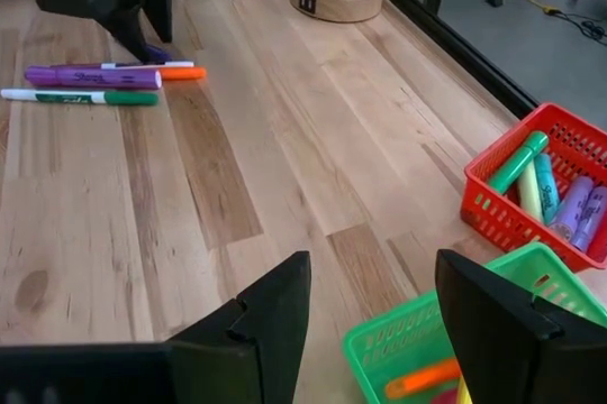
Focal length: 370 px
Gripper aimed at the green tray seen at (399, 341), within 4.5 cm? True or false?
Answer:
false
Tell me how far the end effector's fingertips are from the orange marker seen at (442, 372). Round it. Reply in plain English.
Answer:
The distance separating the orange marker seen at (442, 372) from the fingertips is 14 cm.
Vertical offset of the purple marker seen at (45, 76) w.r.t. gripper axis, tool frame. Round it. Reply in plain English.
Answer:
The up/down move of the end effector in its own frame that lines it up with the purple marker seen at (45, 76) is 5 cm up.
